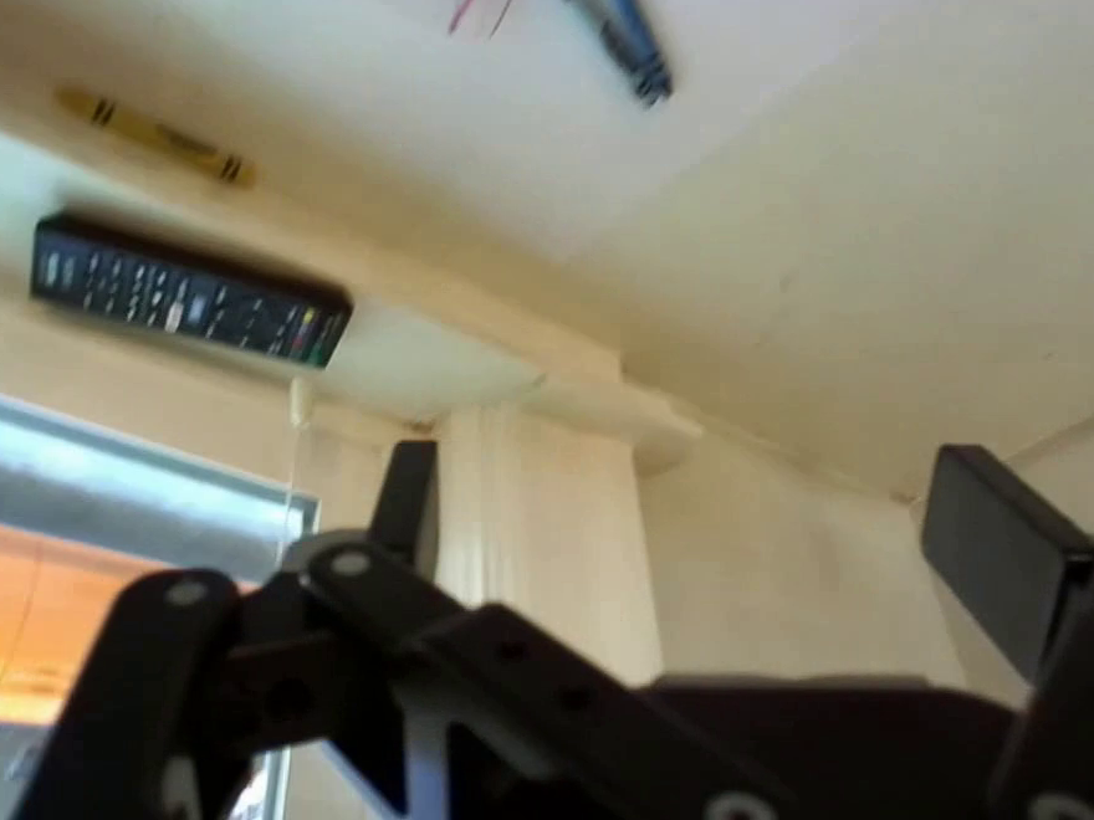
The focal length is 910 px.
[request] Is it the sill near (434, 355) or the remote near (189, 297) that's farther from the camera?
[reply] sill
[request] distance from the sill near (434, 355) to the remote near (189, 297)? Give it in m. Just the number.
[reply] 0.122
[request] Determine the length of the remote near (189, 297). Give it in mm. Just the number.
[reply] 133
